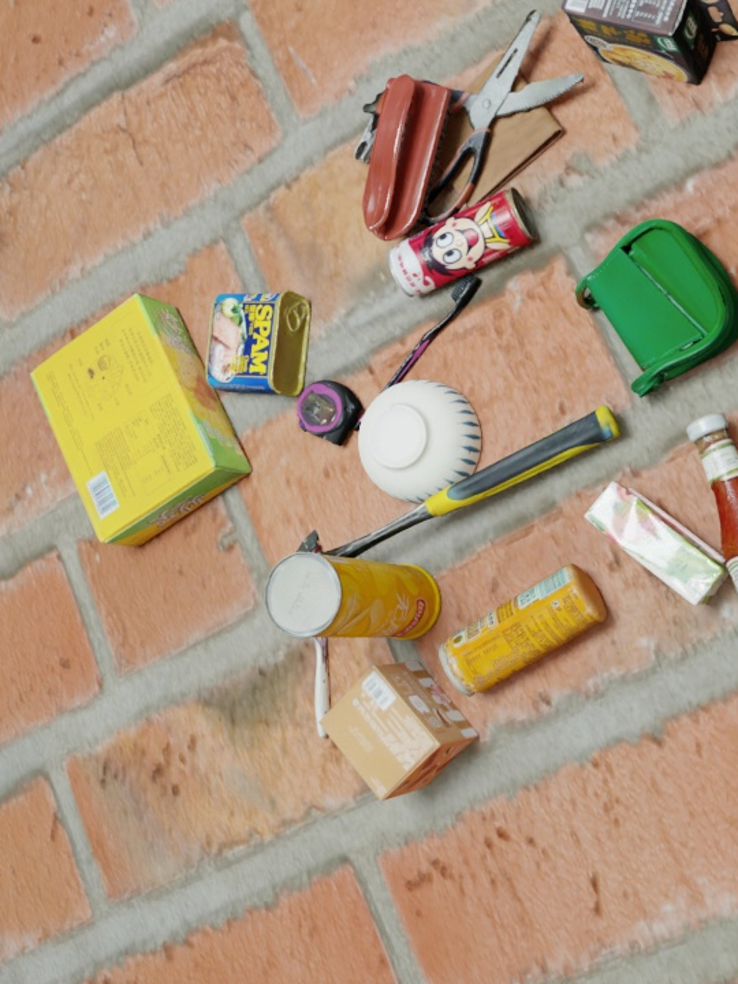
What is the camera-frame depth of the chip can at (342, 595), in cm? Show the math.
Edge pixels: (265, 594), (440, 596)
Real size parallel to the image plane ≈ 15.2 cm
Apparent size = √((440 - 265)² + (596 - 594)²) = 175 px
Focal length ≈ 1250 px
Distance from the camera = focal length × real size / apparent size = 1250 × 15.2 / 175 = 108.6 cm
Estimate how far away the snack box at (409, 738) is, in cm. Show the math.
Edge pixels: (359, 681), (436, 775)
Real size parallel to the image plane ≈ 11.0 cm
Apparent size = √((436 - 359)² + (775 - 681)²) = 122 px
Distance from the camera = focal length × real size / apparent size = 1250 × 11.0 / 122 = 112.7 cm
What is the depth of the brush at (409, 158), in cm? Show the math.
Edge pixels: (420, 79), (373, 235)
Real size parallel to the image plane ≈ 14.9 cm
Apparent size = √((420 - 373)² + (235 - 79)²) = 163 px
Distance from the camera = focal length × real size / apparent size = 1250 × 14.9 / 163 = 114.3 cm
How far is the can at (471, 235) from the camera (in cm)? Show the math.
Edge pixels: (393, 278), (526, 213)
Real size parallel to the image plane ≈ 13.8 cm
Apparent size = √((526 - 393)² + (278 - 213)²) = 148 px
Distance from the camera = focal length × real size / apparent size = 1250 × 13.8 / 148 = 116.6 cm
